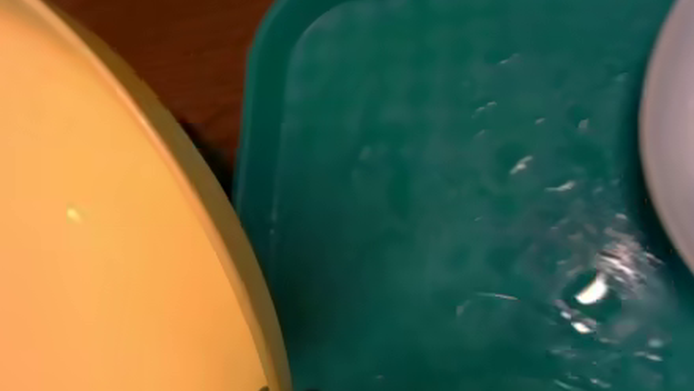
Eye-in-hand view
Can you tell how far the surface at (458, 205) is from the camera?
~21.6 centimetres.

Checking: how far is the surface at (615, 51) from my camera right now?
~21.3 centimetres.

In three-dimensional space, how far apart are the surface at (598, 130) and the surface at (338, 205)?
~10.6 centimetres.

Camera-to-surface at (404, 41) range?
~24.2 centimetres.

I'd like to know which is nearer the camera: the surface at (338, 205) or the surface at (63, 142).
The surface at (63, 142).

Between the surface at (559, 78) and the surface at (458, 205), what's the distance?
~6.4 centimetres.

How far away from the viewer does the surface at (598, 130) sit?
~20.7 centimetres.

